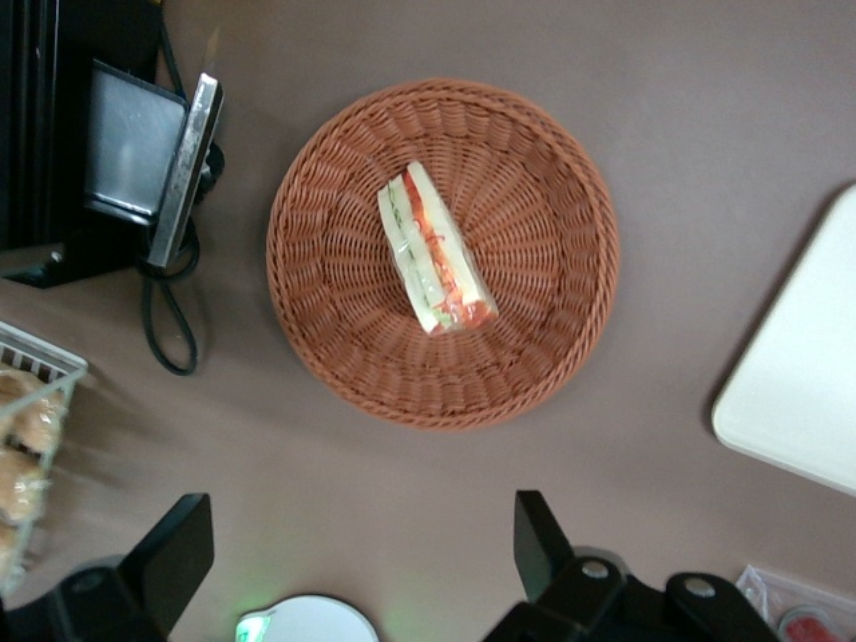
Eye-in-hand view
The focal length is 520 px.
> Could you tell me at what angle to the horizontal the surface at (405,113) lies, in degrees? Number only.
55
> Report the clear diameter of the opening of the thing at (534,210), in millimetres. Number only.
273
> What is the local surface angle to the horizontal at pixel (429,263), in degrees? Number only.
45
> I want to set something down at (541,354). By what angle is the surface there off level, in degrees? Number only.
62
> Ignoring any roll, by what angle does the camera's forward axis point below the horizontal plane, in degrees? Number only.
74
